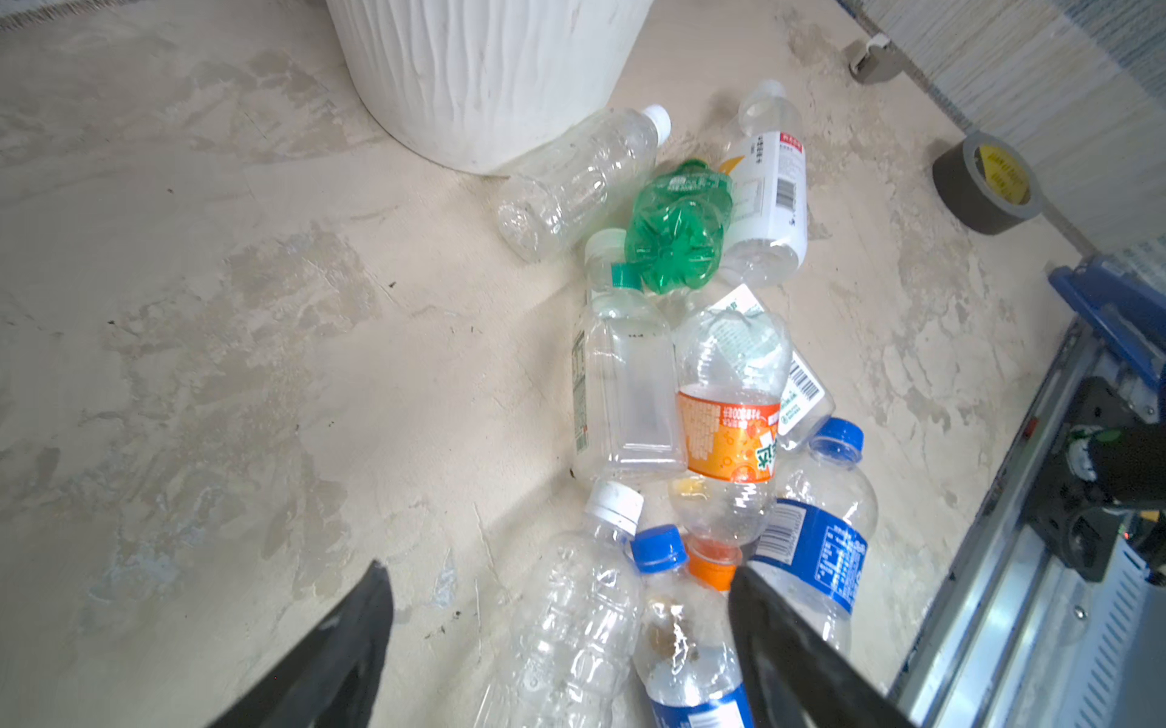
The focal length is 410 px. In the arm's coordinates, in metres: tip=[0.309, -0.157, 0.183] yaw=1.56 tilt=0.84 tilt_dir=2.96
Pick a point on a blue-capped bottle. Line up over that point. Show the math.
Blue-capped bottle: at (682, 636)
Where the gripper would land: (503, 542)
Offset right in the picture: about 0.091 m
Offset up in the picture: about -0.041 m
Picture right, in the arm's axes = (cos(yaw), sin(yaw)) = (cos(1.56), sin(1.56)) = (0.011, 1.000)
Picture up, in the arm's axes = (-sin(yaw), cos(yaw)) = (-1.000, 0.011)
Move = offset right * picture right + offset up * picture up = 0.091 * (0.011, 1.000) + (-0.041) * (-1.000, 0.011) = (0.042, 0.091) m
Target = tip + move = (0.309, -0.157) + (0.042, 0.091) = (0.351, -0.066) m
Distance to move = sqrt(0.042^2 + 0.091^2) = 0.100 m
Lined up before the move (within 0.02 m)? 0.100 >= 0.02, so no
